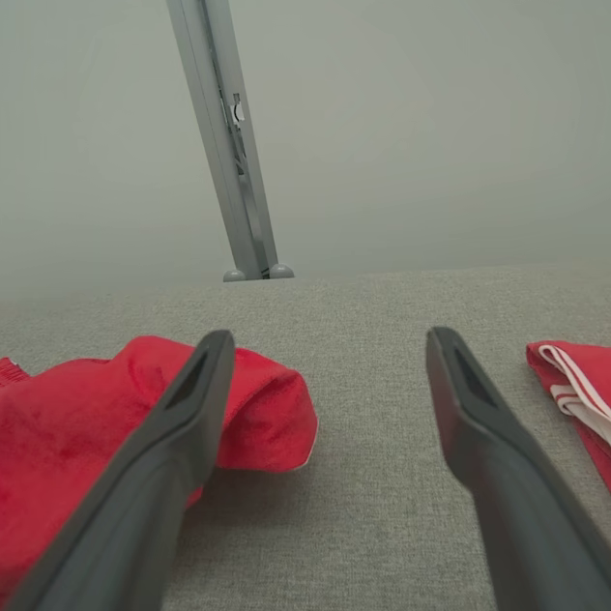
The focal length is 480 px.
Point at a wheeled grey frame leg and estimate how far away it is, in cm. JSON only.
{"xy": [197, 34], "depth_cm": 60.7}
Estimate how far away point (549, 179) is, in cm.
64.0
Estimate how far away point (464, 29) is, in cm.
56.5
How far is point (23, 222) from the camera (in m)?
0.769
